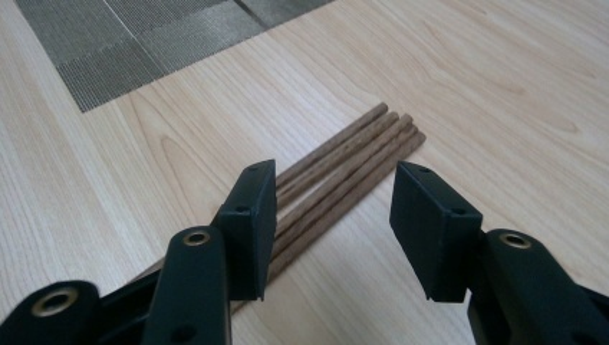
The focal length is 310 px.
> Say which is more distant from the camera: point column 371, row 16 or point column 193, row 75.
point column 371, row 16
> How far back from point column 276, row 331 is point column 451, row 65 along the optical axis, in inches? Round it. Just the number.
4
> What distance separates point column 53, row 69 from the camera, in inches? Round it. Just the number.
8
